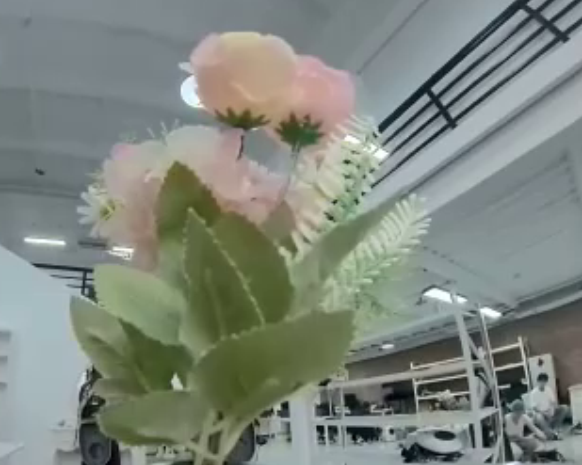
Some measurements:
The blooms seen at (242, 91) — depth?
approx. 0.4 feet
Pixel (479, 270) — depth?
approx. 12.6 feet
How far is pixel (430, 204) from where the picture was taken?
approx. 7.8 feet
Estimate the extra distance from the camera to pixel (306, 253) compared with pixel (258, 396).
approx. 0.1 feet
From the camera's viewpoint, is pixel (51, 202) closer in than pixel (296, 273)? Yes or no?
no
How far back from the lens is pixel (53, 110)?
approx. 12.2 feet
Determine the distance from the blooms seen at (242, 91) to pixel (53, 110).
approx. 18.2 feet
